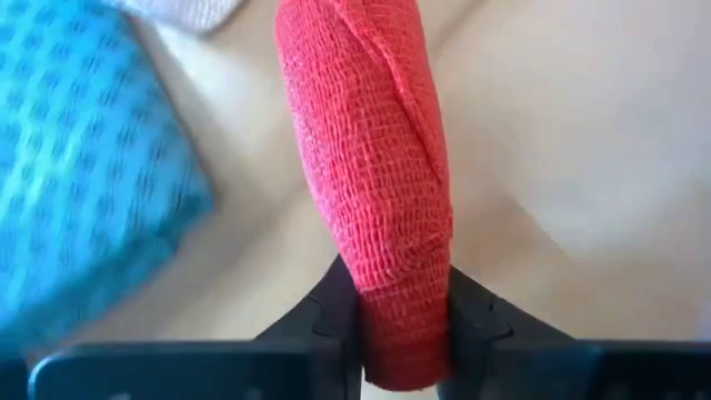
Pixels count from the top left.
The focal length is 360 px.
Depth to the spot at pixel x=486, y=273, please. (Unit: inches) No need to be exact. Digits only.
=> 6
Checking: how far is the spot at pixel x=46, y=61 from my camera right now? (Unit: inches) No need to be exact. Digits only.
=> 8
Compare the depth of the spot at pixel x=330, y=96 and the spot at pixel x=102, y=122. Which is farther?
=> spot at pixel x=102, y=122
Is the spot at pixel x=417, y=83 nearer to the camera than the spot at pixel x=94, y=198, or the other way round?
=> spot at pixel x=417, y=83
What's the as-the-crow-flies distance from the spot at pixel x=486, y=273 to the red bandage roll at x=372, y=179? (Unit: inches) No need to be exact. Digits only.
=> 4
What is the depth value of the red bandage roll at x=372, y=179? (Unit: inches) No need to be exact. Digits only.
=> 3
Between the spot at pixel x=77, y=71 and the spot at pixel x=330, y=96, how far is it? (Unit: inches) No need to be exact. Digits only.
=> 7
